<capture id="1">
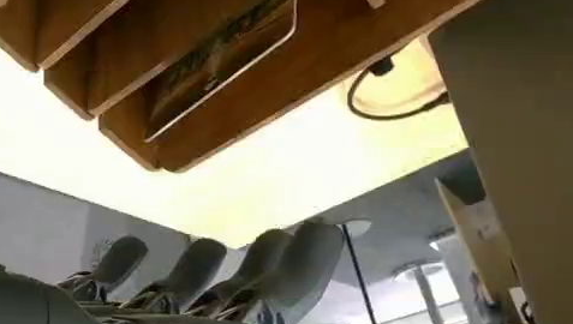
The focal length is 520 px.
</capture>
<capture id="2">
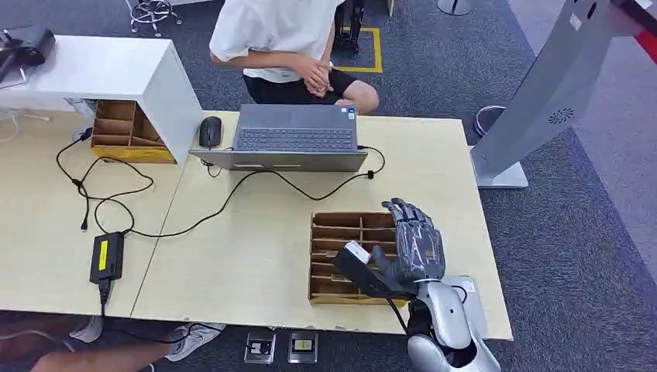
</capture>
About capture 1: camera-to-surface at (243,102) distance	19.6 cm
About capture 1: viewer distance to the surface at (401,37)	16.7 cm
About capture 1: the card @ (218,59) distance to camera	16.2 cm
